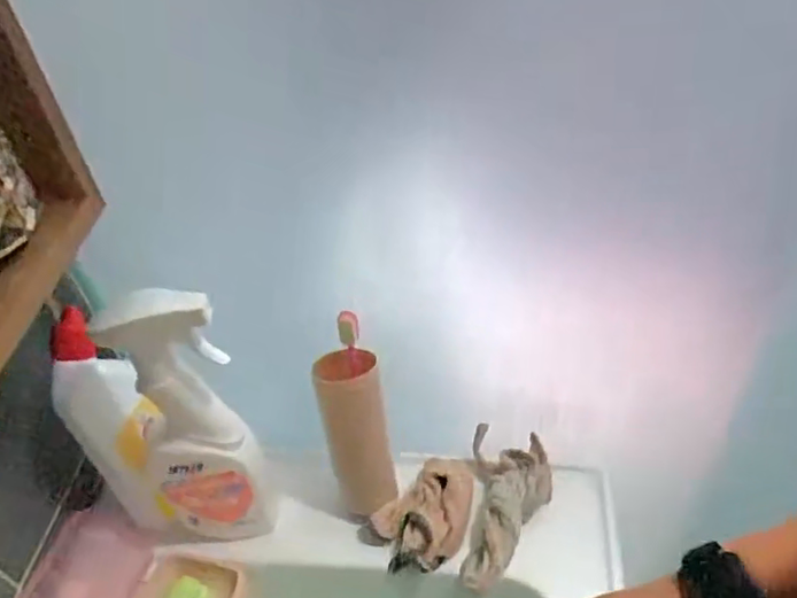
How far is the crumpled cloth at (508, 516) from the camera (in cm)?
64.7
